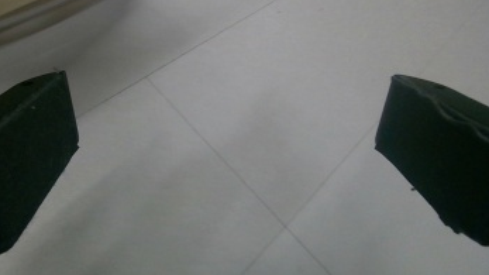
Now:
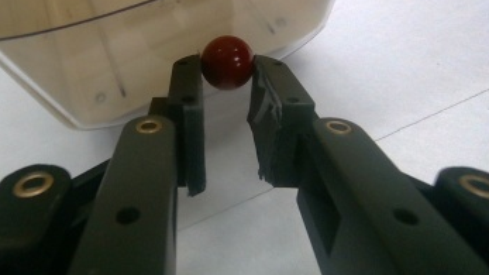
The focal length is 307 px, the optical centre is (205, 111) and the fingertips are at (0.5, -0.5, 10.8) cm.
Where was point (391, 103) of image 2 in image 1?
[212, 15]
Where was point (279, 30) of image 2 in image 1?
out of view
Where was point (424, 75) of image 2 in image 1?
out of view
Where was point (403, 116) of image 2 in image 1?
[221, 23]
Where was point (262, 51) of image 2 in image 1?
out of view
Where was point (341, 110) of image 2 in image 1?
[174, 25]
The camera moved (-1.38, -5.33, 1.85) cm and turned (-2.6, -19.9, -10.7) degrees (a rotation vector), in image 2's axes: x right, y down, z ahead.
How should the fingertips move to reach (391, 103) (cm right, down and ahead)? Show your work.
In image 1: (212, 15)
Lens distortion: small
Without the rotation = (212, 15) rotated by (2.6, 19.9, 10.7) degrees = (346, 5)
Parallax in y = 5 - 103 = -98 px
Pixels from centre = 5 - 111 = -106 px
Depth = (focal length * move down - pixels from centre * move ahead) / parallax = (307 * (-5.33) - (-106) * 1.85) / (-98) = (-1636.31 - (-196.1)) / (-98) = -1440.21 / (-98) = 14.7 cm
Right of the camera = (x - centre x) * depth / focal length = (391 - 205) * 14.7 / 307 = 8.9 cm
Down from the camera = (y - centre y) * depth / focal length = (103 - 111) * 14.7 / 307 = -0.4 cm
Offset = (right, down, depth) - fingertips = (8.9, -0.4, 14.7) - (0.5, -0.5, 10.8) = (8.4, 0.1, 3.9) cm
If I closed now, would that point be between the fingertips? no
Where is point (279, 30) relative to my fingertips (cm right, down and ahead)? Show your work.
In image 1: out of view, so can't triangulate
Depth ≈ 14.5 cm
Right of the camera = (x - centre x) * depth / focal length = (279 - 205) * 14.5 / 307 = 3.5 cm
Down from the camera = (y - centre y) * depth / focal length = (30 - 111) * 14.5 / 307 = -3.8 cm
Offset = (right, down, depth) - fingertips = (3.5, -3.8, 14.5) - (0.5, -0.5, 10.8) = (3.0, -3.3, 3.7) cm
If I closed now, would that point be between the fingertips? no
